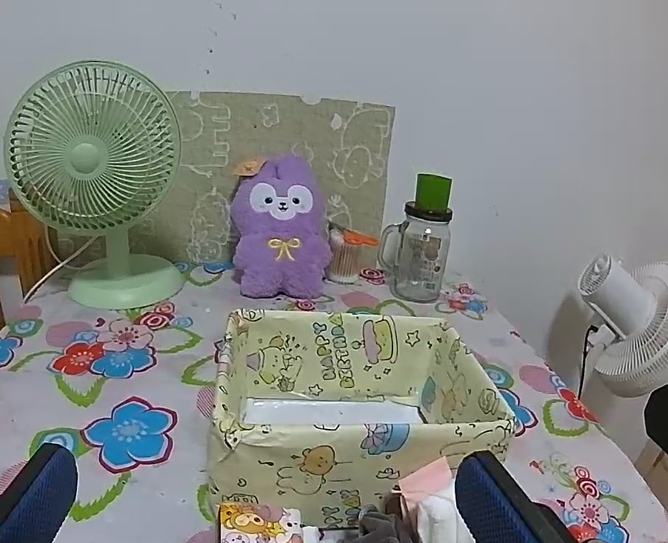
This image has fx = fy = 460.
Of the purple plush @ (278, 228) and the worktop @ (111, 541), which sits deeper in the scene?
=> The purple plush.
Estimate how far pixel (372, 165) lies from the box @ (355, 399) in the physical scene.
=> About 44.9 cm.
Distance between the green fan @ (92, 169) and the purple plush @ (278, 228) please
=> About 26.9 cm.
How far does the worktop @ (111, 541) sit from pixel (639, 386)?
=> About 87.2 cm.
Which is the closer of the two, the box @ (355, 399) or pixel (201, 118)?
=> The box @ (355, 399).
Pixel (321, 197) and pixel (79, 90): distance?
=> About 38.0 cm.
